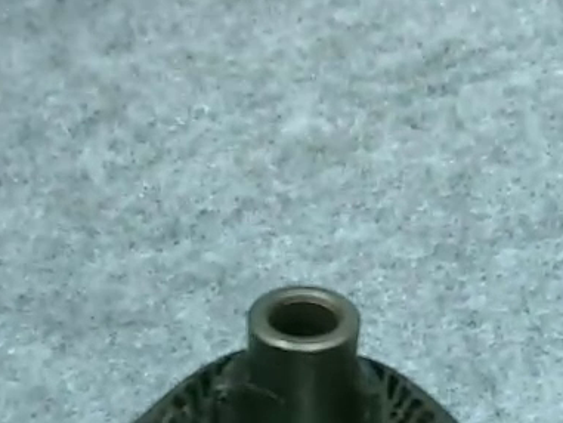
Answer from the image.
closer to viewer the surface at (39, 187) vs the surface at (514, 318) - the surface at (514, 318)
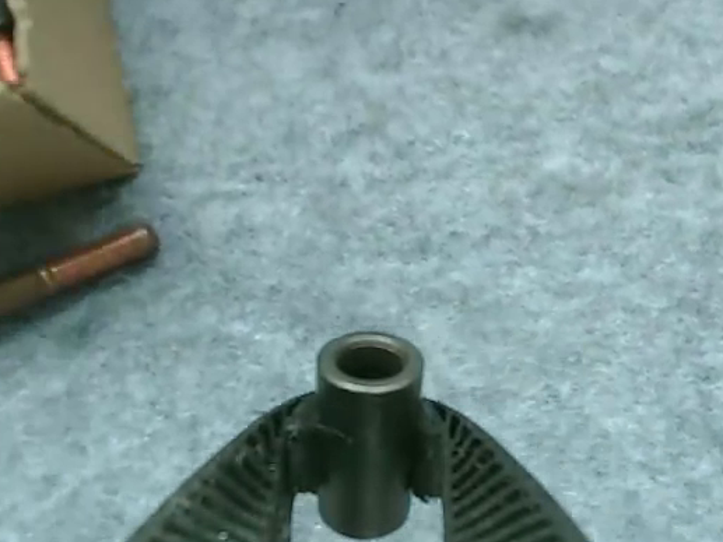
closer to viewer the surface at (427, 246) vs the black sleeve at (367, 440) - the black sleeve at (367, 440)
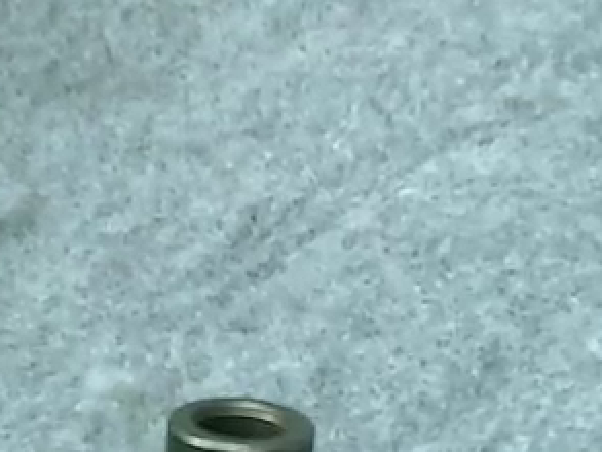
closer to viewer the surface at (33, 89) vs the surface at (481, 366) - the surface at (481, 366)
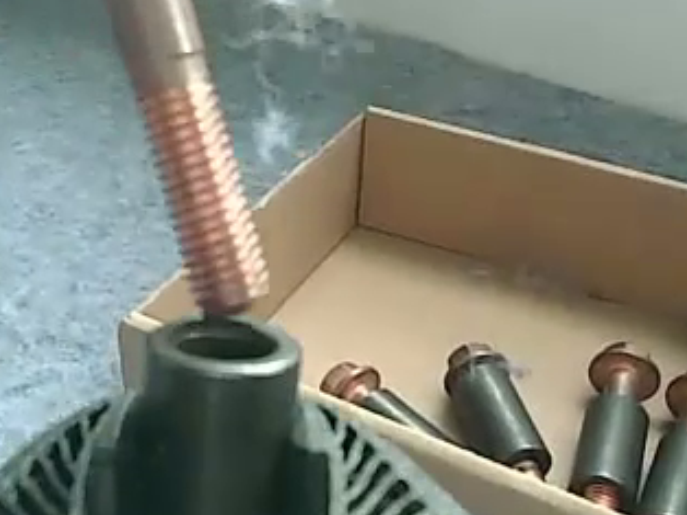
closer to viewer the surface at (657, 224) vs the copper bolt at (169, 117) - the copper bolt at (169, 117)
